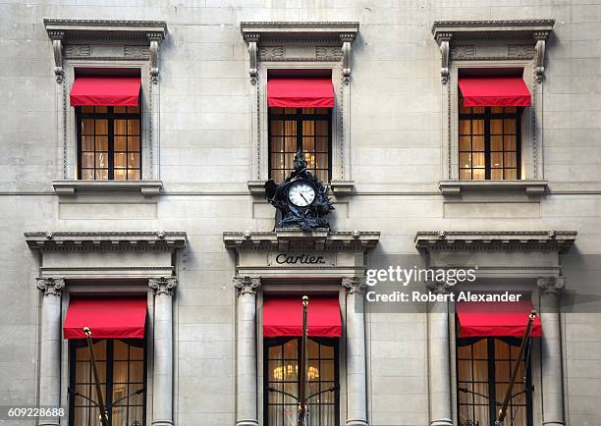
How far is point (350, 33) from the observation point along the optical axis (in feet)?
137

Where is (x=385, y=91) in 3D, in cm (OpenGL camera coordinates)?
(232, 331, -4184)

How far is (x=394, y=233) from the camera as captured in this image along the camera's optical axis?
135 feet

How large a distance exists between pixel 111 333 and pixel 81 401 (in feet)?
7.28

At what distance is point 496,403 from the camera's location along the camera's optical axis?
4059cm

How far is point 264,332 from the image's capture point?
40.1m

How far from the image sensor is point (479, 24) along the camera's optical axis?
41625 millimetres

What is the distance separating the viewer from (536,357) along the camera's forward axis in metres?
40.6

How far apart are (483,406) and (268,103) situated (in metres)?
9.94

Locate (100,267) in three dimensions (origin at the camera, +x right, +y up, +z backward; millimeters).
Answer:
(-5291, -1443, -40531)

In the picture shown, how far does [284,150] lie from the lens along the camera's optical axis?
4203 centimetres

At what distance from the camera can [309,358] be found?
134 feet

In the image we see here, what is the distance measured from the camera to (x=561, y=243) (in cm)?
4078

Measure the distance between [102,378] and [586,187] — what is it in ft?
45.8

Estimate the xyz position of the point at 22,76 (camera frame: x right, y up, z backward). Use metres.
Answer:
(-7.56, 3.72, -41.59)

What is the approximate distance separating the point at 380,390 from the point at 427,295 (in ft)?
9.29

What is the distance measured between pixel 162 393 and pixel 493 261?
31.0 ft

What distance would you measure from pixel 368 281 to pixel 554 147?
20.5 feet
